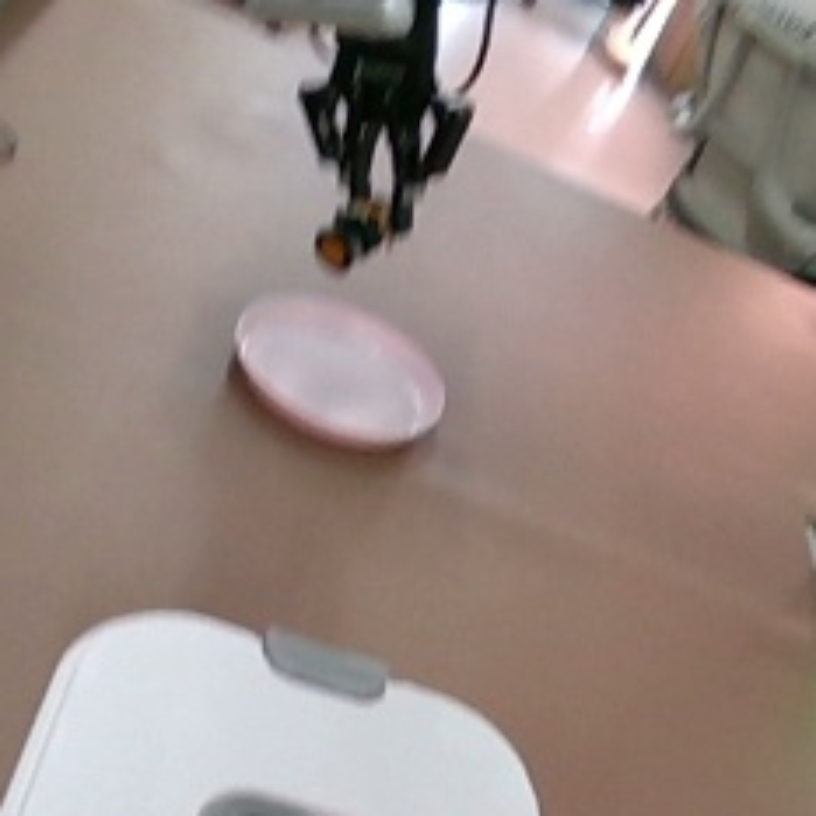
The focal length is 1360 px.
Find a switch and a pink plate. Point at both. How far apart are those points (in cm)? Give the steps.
Switch: at (348, 243), depth ≈ 95.1 cm
Pink plate: at (344, 379), depth ≈ 113.4 cm
Difference across the image ≈ 7.0 cm
Depth difference = 113.4 − 95.1 = 18.3 cm
Total distance = √(difference across the image² + depth difference²) = √(7.0² + 18.3²) = 19.6 cm
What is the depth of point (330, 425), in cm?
107.0
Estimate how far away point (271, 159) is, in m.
1.416
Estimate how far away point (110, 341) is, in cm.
106.0
